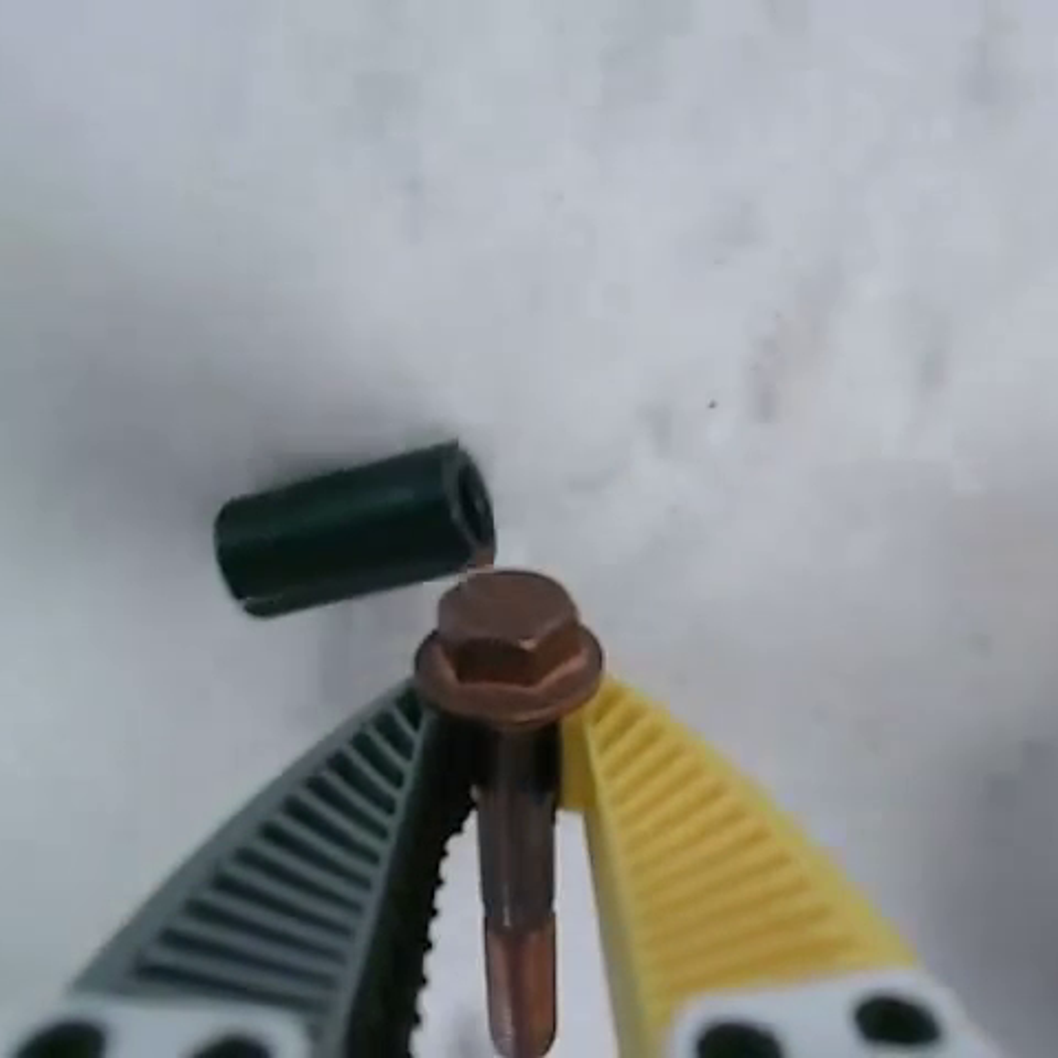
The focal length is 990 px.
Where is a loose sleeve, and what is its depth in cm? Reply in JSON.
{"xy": [355, 527], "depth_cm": 13.4}
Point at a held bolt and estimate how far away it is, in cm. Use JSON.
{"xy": [514, 862], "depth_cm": 12.3}
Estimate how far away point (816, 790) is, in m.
0.18
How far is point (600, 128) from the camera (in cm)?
11.8
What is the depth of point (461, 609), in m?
0.11
